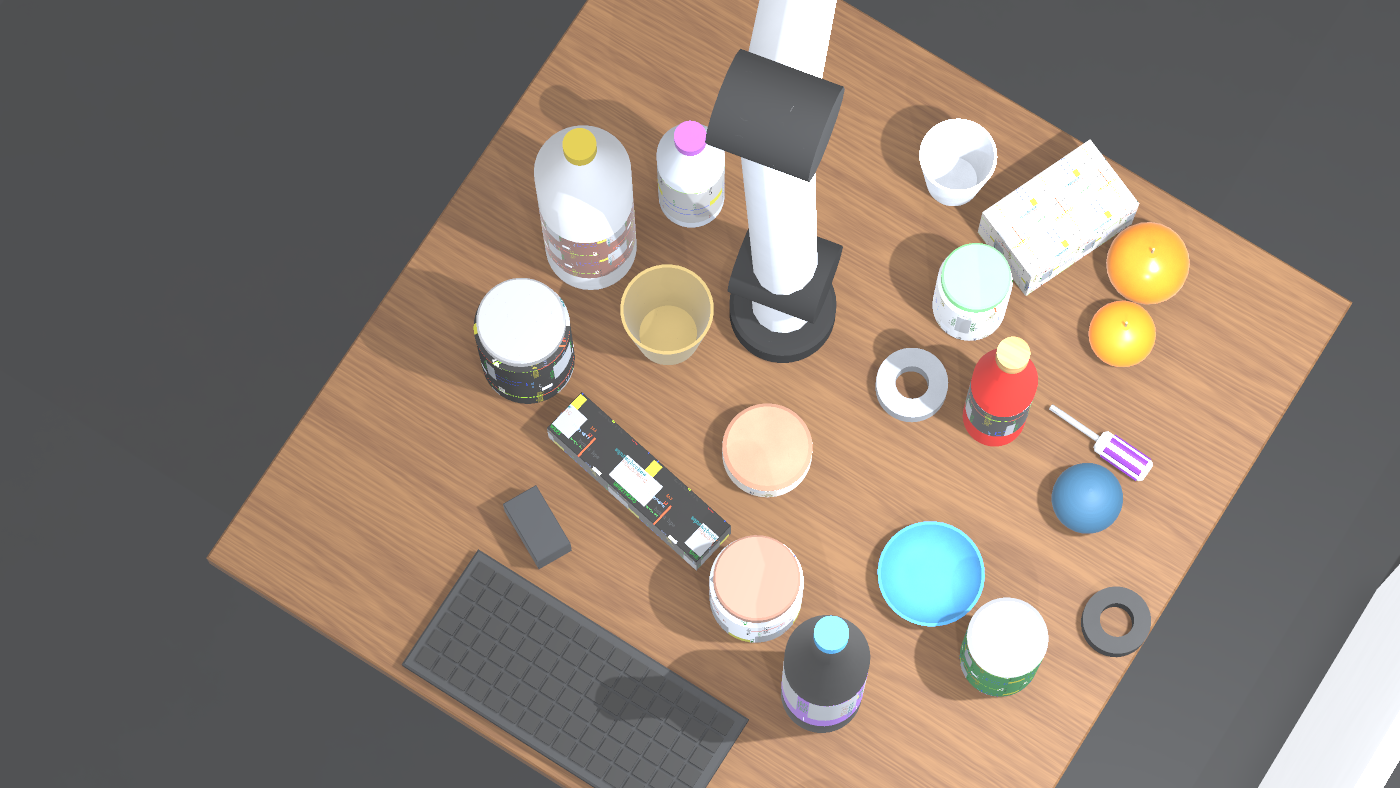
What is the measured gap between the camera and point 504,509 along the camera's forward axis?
3409mm

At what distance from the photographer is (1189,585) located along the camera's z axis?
170.00 inches

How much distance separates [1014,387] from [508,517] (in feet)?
1.649

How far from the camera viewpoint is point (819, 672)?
3.156m

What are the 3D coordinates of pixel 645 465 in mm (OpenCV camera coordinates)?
(-51, 67, 3393)

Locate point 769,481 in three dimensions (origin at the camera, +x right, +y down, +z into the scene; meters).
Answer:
(0.065, 0.082, 3.392)

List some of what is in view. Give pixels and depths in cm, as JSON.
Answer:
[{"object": "bottle", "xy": [824, 673], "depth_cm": 315.5}, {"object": "box", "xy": [639, 481], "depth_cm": 338.9}]

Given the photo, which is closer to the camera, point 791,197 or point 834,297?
point 791,197

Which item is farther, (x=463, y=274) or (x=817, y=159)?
(x=463, y=274)

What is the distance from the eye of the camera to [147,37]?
177.03 inches

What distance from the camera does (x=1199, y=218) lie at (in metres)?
3.491

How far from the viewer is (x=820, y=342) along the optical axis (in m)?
3.436

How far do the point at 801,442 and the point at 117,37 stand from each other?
1453 millimetres

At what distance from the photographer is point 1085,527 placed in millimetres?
3369

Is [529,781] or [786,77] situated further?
[529,781]

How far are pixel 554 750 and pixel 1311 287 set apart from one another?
0.851 meters

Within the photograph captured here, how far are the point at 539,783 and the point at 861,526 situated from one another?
38.23 inches

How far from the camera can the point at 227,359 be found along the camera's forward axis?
439.3 centimetres
